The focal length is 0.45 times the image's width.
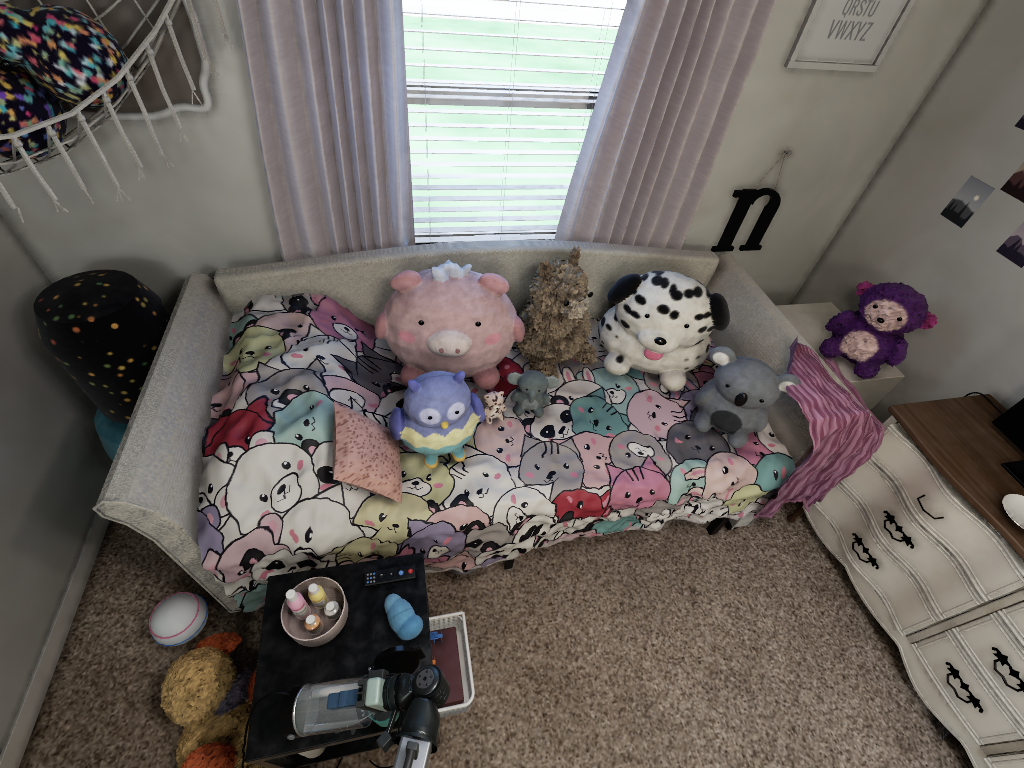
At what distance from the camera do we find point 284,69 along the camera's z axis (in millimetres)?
1359

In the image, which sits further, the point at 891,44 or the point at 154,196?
the point at 891,44

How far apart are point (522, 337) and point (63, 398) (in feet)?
5.606

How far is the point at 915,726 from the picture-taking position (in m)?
1.737

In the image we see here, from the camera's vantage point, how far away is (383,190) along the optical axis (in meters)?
1.702

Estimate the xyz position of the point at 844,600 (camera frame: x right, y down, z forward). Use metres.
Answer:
(1.395, 0.909, 2.024)

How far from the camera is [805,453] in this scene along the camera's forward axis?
1.693 meters

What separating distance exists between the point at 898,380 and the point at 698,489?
1.119 m

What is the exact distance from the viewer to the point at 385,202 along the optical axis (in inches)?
68.83

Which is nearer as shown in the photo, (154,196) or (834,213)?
(154,196)

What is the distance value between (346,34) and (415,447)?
3.902 ft

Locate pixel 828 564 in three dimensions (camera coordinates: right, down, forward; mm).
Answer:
(1395, 796, 2126)

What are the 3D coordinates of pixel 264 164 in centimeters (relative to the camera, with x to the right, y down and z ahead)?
(-78.5, -69.6, 153.0)

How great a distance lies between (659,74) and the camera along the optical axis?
1.569 m

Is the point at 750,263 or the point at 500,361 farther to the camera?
the point at 750,263

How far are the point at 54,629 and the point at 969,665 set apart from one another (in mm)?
2982

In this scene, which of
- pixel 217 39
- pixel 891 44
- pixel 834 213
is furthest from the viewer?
pixel 834 213

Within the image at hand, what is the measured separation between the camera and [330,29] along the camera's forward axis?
132.1cm

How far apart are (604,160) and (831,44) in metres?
0.863

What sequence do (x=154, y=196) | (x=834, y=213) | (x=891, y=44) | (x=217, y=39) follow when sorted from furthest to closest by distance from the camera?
(x=834, y=213)
(x=891, y=44)
(x=154, y=196)
(x=217, y=39)

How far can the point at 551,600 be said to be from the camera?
6.280 ft

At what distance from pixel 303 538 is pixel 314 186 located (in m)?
1.157

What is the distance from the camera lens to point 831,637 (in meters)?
1.918
